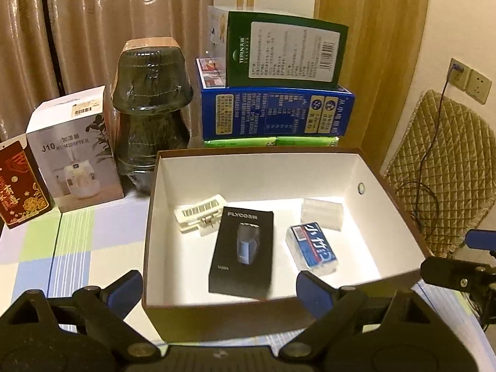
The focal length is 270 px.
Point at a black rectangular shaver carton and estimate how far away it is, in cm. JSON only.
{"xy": [242, 255], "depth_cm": 34.0}
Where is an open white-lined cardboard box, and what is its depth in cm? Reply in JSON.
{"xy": [350, 168], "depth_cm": 43.0}
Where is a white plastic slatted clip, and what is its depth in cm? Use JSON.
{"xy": [199, 214], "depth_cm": 41.0}
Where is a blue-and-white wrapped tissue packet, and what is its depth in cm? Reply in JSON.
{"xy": [313, 252], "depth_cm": 36.1}
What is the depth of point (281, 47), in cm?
34.1
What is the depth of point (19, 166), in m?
0.34
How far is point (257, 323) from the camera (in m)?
0.26
